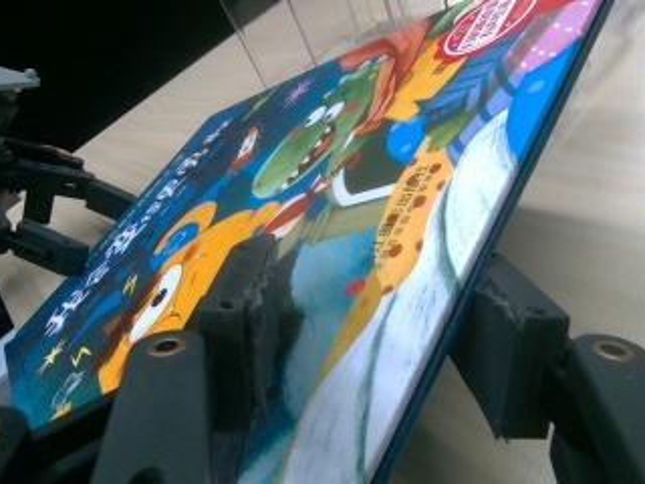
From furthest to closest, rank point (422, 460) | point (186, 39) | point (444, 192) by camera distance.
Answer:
point (186, 39)
point (422, 460)
point (444, 192)

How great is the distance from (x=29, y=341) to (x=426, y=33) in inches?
10.00

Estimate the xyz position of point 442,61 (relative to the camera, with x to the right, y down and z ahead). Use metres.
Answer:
(0.042, -0.062, 0.151)

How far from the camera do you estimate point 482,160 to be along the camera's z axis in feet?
0.295

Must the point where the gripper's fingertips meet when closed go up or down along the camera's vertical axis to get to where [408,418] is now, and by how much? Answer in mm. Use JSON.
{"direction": "down", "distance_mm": 21}

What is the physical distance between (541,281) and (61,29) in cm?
131.0

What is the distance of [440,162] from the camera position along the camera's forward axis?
9.8cm

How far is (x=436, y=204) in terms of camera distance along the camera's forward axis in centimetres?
9.0

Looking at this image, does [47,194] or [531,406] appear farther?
[47,194]

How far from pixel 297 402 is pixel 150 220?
18.6 centimetres

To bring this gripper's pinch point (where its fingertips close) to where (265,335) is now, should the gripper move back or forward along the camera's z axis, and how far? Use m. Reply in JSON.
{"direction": "back", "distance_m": 0.029}

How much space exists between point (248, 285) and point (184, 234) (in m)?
0.126

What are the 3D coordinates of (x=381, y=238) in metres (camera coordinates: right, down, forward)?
(0.013, -0.001, 0.094)

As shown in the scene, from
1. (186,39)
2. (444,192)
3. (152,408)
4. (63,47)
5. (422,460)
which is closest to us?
(152,408)

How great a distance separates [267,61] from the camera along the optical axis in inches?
14.12

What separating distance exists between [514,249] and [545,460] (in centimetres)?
8.3

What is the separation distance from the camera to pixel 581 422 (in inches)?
2.49

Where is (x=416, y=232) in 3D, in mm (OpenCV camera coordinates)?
(19, -2, 88)

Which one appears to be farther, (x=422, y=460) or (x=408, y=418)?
(x=422, y=460)

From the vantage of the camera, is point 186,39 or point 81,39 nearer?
point 81,39

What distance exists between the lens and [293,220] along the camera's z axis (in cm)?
13.6

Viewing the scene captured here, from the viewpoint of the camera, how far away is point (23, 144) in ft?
1.025

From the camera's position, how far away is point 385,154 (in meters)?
0.125

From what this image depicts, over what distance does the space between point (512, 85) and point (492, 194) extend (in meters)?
0.034

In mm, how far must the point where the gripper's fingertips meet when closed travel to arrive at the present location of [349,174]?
33

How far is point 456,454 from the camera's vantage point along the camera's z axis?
0.442ft

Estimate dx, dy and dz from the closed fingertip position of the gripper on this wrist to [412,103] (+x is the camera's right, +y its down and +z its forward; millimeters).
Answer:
(20, -51, 28)
